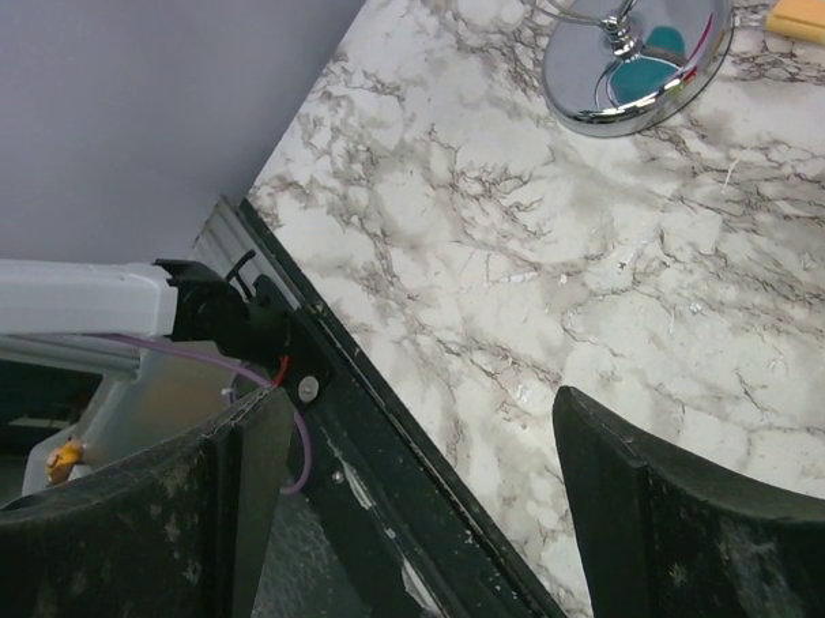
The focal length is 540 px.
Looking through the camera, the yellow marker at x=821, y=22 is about 336 millimeters away.
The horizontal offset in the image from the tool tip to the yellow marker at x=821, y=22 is 251 millimeters right.
